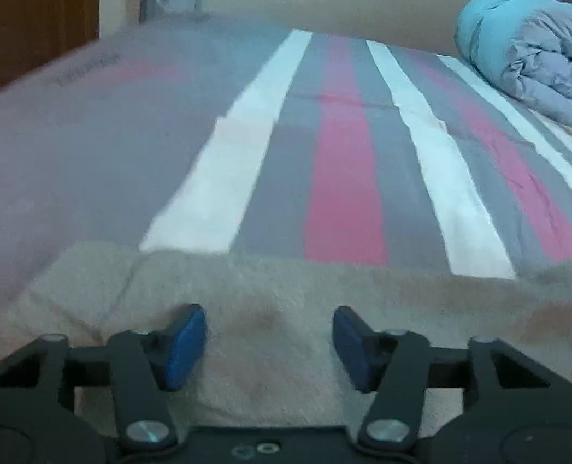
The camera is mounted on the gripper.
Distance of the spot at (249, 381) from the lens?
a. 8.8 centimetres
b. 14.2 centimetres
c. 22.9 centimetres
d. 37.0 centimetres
b.

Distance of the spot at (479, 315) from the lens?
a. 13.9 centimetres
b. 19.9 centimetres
b.

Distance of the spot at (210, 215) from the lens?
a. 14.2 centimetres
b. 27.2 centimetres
b.

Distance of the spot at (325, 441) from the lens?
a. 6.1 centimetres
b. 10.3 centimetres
a.

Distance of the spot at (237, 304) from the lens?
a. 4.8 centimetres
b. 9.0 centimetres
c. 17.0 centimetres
c.

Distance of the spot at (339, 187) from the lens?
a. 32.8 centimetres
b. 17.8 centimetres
a.

